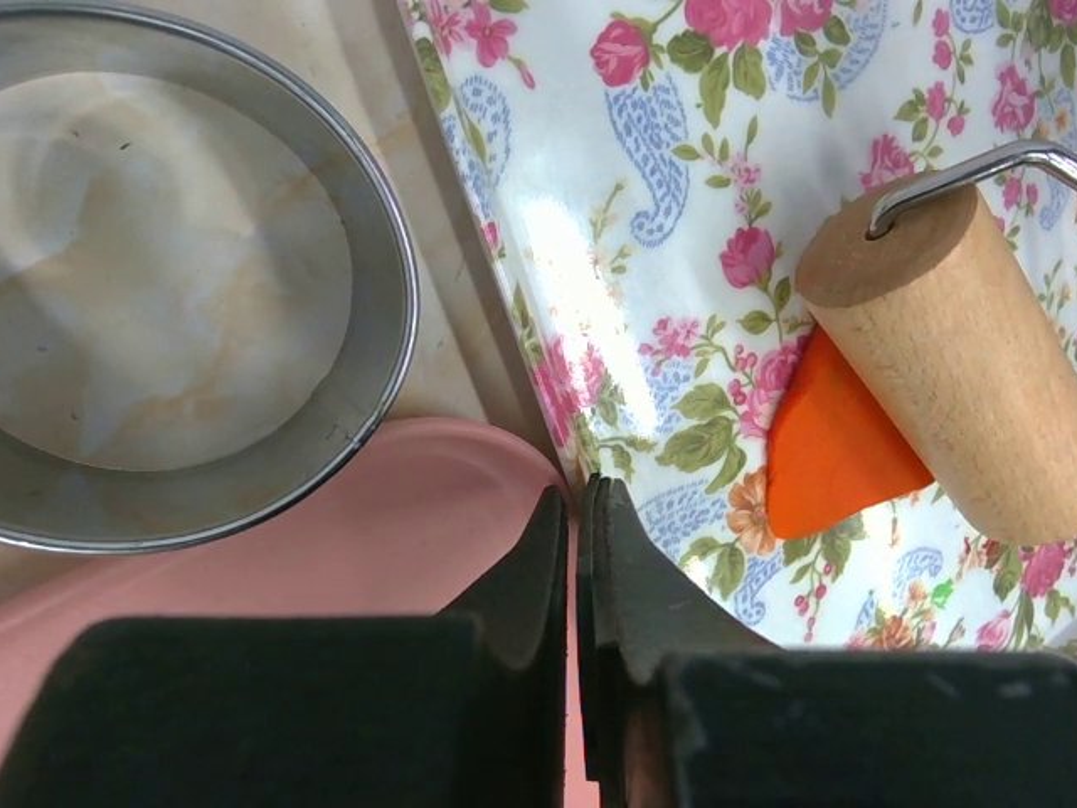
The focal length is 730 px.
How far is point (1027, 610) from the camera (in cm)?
26.5
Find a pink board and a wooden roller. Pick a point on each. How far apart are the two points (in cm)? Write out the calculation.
Pink board: pixel (408, 526), depth ~ 14.5 cm
Wooden roller: pixel (928, 312), depth ~ 14.6 cm
Difference across the image ~ 11.3 cm
Depth difference = 14.6 - 14.5 = 0.1 cm
Distance = sqrt(difference across the image**2 + depth difference**2) = sqrt(11.3**2 + 0.1**2) = 11.3 cm
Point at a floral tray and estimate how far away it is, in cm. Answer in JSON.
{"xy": [670, 127], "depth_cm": 15.7}
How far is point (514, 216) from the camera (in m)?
0.14
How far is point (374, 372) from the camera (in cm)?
12.0
